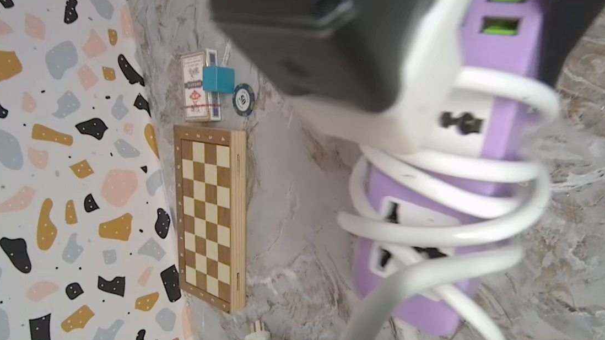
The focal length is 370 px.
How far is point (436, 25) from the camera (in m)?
0.075
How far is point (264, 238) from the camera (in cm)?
50.4
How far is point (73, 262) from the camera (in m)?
0.526
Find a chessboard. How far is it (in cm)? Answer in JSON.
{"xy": [210, 150], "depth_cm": 49.7}
